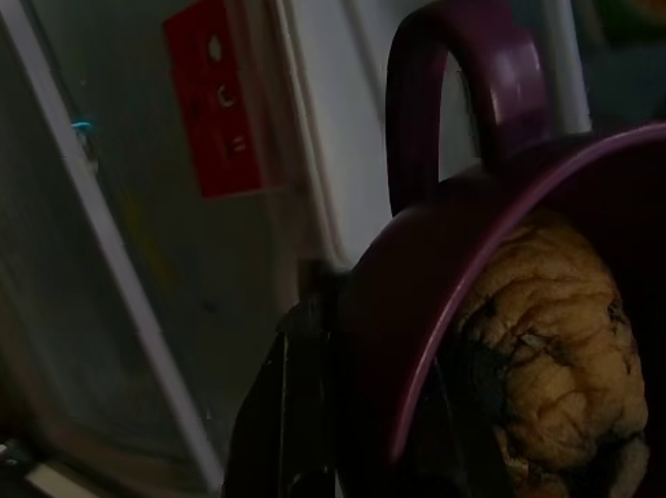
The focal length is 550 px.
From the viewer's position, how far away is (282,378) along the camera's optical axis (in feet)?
0.258

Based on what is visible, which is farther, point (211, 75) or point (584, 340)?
point (211, 75)

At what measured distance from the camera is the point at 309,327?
9.1cm

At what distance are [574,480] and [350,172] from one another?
18.1 centimetres

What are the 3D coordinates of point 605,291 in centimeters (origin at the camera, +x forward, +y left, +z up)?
(9.9, -4.7, -0.7)

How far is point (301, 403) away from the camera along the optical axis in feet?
0.243

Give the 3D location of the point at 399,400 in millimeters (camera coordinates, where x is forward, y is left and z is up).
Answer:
(71, -8, -19)

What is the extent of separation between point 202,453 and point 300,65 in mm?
235

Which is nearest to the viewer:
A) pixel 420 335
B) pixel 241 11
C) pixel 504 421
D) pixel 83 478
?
pixel 420 335

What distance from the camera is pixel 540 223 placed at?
0.103 metres

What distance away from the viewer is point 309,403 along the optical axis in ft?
0.244

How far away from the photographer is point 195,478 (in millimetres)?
356

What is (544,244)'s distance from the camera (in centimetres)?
9.9

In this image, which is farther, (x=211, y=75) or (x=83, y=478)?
(x=83, y=478)

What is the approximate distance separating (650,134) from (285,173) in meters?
0.193

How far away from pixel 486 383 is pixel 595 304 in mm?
23

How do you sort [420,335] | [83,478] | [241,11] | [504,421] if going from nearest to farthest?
[420,335] → [504,421] → [241,11] → [83,478]

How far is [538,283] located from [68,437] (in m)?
0.493

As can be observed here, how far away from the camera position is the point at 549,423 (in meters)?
0.093

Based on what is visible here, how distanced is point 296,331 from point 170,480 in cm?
33.6

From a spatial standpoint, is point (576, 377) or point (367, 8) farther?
point (367, 8)

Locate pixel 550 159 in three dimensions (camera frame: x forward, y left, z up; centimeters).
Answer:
(7.7, -3.0, 1.2)

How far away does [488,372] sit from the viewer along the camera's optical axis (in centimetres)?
9.3
